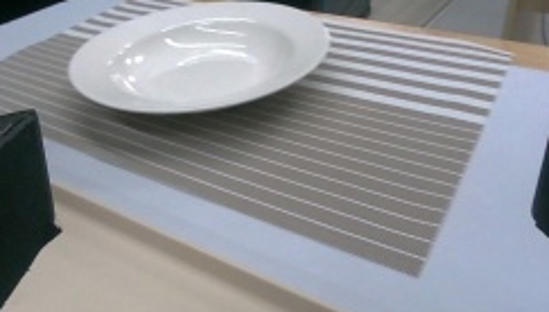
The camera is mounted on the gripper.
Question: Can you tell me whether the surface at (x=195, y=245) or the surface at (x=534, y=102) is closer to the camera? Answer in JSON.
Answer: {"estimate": "surface at (x=195, y=245)"}

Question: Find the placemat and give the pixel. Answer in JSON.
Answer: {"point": [389, 170]}

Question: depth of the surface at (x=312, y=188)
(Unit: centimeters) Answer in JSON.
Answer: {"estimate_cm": 30.2}

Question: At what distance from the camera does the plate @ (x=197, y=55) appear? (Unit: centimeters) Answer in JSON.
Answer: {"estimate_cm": 45.2}

